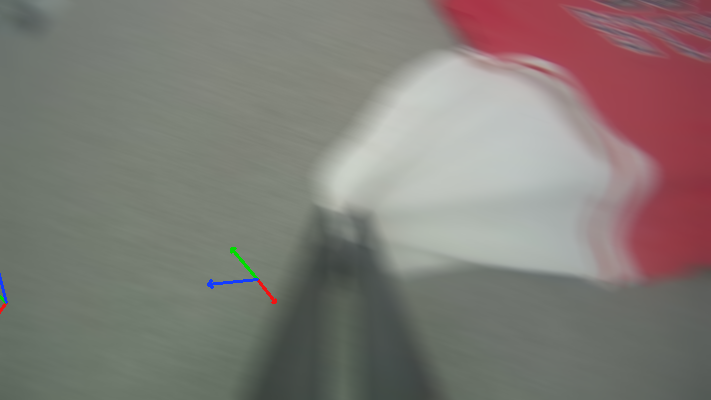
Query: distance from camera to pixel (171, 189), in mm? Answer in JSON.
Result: {"result_mm": 164}
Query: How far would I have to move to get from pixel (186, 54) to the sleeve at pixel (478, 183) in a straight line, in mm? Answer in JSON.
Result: {"result_mm": 236}
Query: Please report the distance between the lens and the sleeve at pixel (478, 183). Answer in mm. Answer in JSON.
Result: {"result_mm": 142}
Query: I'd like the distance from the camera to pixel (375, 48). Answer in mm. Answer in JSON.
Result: {"result_mm": 206}
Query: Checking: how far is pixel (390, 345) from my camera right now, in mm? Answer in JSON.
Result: {"result_mm": 58}
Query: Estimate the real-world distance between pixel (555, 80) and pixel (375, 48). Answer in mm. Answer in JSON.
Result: {"result_mm": 123}
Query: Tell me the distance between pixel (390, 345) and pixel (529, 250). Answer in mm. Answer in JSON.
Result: {"result_mm": 117}
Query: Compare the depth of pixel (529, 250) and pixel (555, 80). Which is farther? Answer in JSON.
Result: {"result": "pixel (555, 80)"}
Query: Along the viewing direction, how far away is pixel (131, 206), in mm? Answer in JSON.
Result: {"result_mm": 160}
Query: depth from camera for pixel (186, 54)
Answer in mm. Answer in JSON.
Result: {"result_mm": 213}
